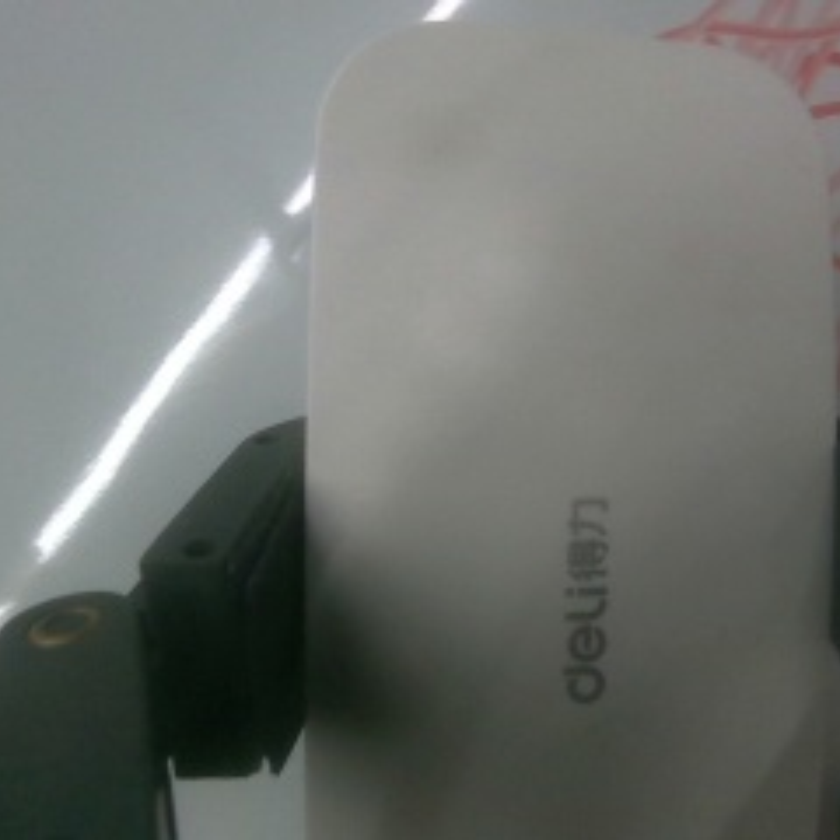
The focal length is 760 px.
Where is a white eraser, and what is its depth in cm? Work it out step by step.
Pixel: (572, 435)
Edge pixels: (309, 430), (831, 430)
Size in pixels = 831 − 309 = 522 px
Physical size ≈ 6.0 cm
Depth = focal length × physical size / size in pixels = 760 × 6.0 / 522 = 8.7 cm
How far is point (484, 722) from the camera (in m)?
0.083
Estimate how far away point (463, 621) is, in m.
0.083
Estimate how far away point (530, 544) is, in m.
0.083
